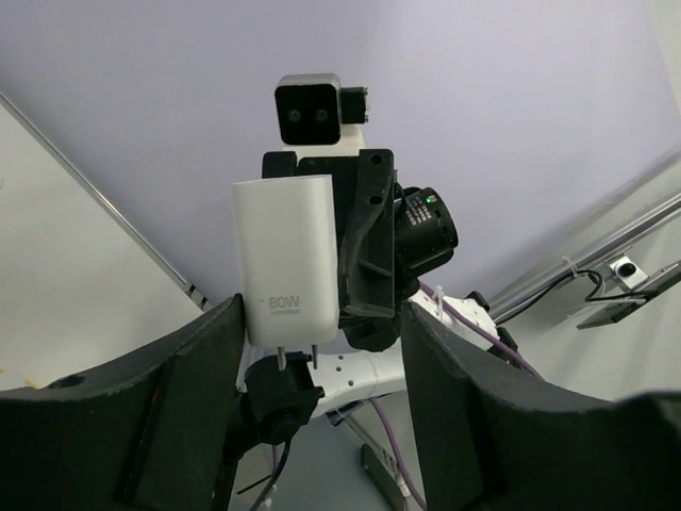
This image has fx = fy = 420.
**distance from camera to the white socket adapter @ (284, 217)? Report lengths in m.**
0.138 m

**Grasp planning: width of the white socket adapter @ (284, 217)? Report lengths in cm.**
3.3 cm

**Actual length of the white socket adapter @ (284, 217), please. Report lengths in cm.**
5.7 cm

